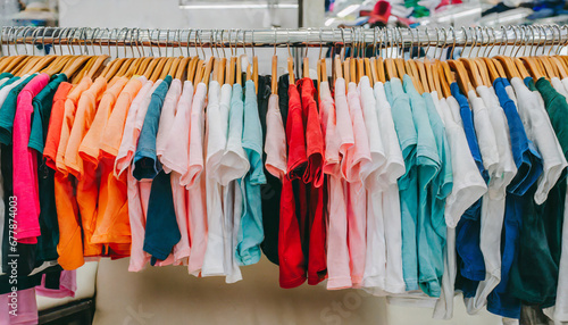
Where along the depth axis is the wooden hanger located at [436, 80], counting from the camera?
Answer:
133.4 centimetres
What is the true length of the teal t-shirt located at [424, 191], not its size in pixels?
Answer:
57.9 centimetres
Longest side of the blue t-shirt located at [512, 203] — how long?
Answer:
62.2 centimetres
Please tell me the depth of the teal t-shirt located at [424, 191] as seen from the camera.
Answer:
117.5 centimetres
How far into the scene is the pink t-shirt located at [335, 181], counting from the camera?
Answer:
120.1 centimetres
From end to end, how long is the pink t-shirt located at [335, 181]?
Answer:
54.9 centimetres
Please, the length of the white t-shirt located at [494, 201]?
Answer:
58.4 centimetres
